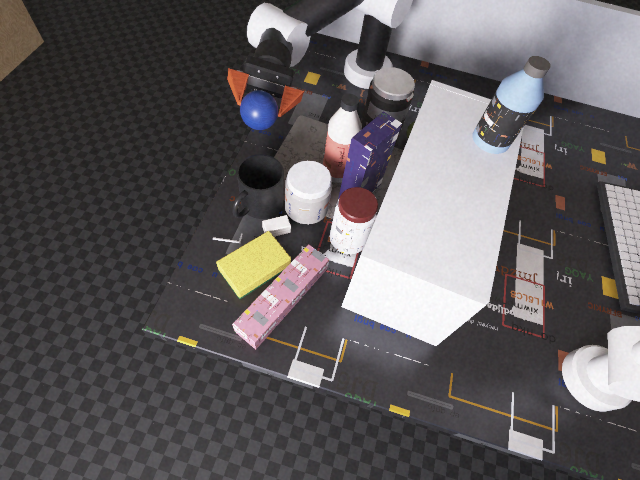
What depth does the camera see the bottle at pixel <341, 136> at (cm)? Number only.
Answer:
72.1
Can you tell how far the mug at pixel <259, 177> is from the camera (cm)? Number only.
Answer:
78.8
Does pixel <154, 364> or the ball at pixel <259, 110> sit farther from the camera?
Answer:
pixel <154, 364>
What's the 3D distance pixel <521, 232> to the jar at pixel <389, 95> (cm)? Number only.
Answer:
37.8
